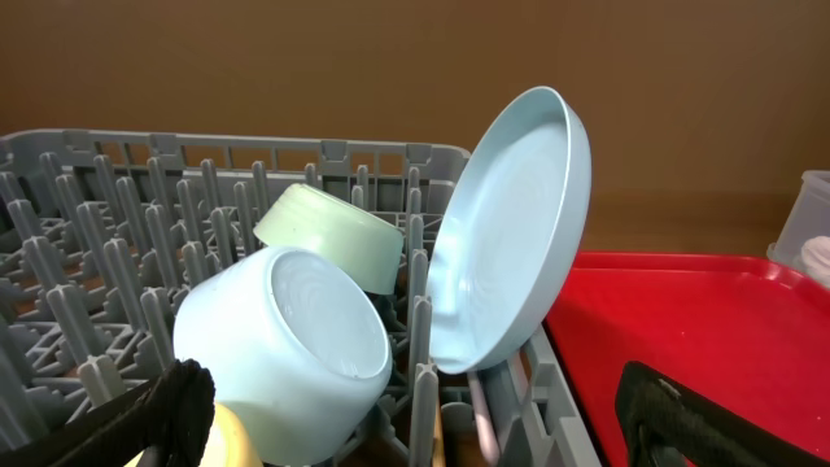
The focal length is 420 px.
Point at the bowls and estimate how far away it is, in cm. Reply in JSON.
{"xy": [287, 330], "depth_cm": 18.3}
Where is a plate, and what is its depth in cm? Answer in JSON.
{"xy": [511, 234], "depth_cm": 27.9}
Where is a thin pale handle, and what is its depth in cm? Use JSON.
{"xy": [483, 418], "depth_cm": 24.7}
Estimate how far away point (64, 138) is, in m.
0.449
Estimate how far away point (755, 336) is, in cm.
36.7
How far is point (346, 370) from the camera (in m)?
0.195
